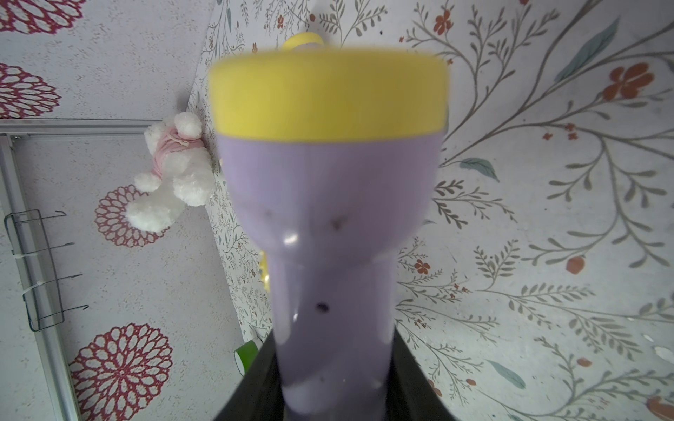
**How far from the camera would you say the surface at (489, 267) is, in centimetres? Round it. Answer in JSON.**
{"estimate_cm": 18}

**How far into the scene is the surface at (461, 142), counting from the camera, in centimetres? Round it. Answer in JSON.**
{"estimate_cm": 18}

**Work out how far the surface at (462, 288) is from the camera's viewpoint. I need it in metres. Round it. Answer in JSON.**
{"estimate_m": 0.20}

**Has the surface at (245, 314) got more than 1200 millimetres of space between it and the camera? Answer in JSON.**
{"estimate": false}

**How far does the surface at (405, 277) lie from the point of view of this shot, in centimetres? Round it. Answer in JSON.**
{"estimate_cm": 24}

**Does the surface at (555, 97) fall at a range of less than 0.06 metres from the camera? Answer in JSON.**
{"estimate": false}

